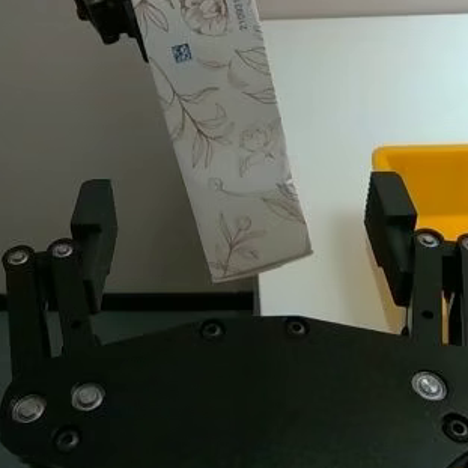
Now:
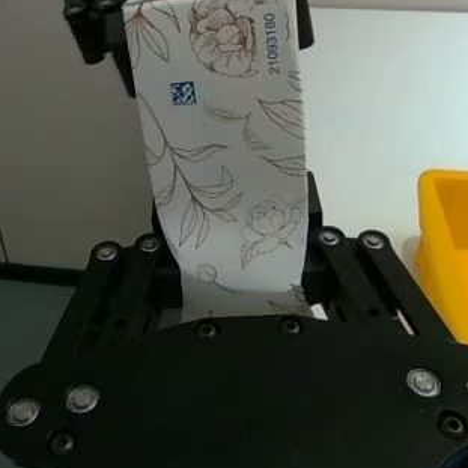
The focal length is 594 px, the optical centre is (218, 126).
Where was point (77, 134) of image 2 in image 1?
[49, 157]
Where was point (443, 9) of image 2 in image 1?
[384, 14]
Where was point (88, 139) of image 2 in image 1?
[59, 161]
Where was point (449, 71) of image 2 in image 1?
[393, 67]
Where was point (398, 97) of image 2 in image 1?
[349, 93]
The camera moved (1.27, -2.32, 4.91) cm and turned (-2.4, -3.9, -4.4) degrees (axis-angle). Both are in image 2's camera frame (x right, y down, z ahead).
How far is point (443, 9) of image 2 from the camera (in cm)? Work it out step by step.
In image 1: (384, 14)
Lens distortion: small
With the camera's turn undone = (384, 14) rotated by (2.4, 3.9, 4.4) degrees = (440, 0)
Disparity in y = 0 − 9 = -9 px, too small to triangulate
Depth by eye ≈ 83.0 cm
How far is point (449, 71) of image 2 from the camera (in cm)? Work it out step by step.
In image 1: (393, 67)
Lens distortion: small
With the camera's turn undone = (393, 67) rotated by (2.4, 3.9, 4.4) degrees = (444, 56)
Disparity in y = 56 − 71 = -15 px
Pixels from centre = 56 − 126 = -70 px
Depth = (focal length × move down − pixels from centre × move ahead) ÷ disparity = (594 × (-2.32) − (-70) × 4.91) ÷ (-15) = (-1378.08 − (-343.7)) ÷ (-15) = -1034.38 ÷ (-15) = 69.0 cm
